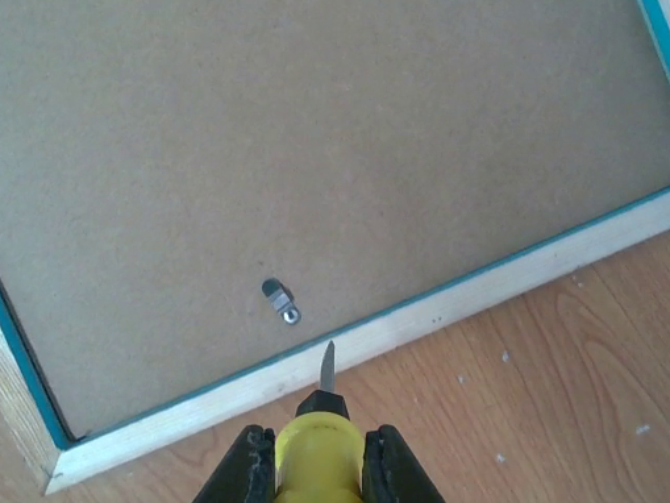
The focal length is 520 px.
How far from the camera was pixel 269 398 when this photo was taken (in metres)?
0.23

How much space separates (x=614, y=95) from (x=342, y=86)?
0.12 metres

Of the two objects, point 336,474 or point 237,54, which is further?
point 237,54

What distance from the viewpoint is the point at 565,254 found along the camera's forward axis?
23.7cm

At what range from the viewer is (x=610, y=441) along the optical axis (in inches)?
9.56

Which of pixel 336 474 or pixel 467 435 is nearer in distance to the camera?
pixel 336 474

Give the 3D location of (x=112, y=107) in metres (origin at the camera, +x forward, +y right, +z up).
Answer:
(0.220, -0.096, 0.062)

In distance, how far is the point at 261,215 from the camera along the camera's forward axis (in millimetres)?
226

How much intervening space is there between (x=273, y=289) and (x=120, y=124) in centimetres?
9.7

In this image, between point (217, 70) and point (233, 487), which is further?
point (217, 70)

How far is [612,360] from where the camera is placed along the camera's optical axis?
0.796ft

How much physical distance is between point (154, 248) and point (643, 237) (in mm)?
220

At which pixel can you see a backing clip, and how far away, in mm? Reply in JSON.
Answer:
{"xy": [281, 298], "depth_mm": 228}

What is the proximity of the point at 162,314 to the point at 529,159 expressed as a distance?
0.586 feet

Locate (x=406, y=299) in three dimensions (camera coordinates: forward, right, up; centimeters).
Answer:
(23.4, 3.2, -2.2)

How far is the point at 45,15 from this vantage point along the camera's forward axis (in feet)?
0.71

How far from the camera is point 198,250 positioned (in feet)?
0.74

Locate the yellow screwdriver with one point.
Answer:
(323, 411)

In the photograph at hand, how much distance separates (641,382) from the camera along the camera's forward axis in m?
0.24
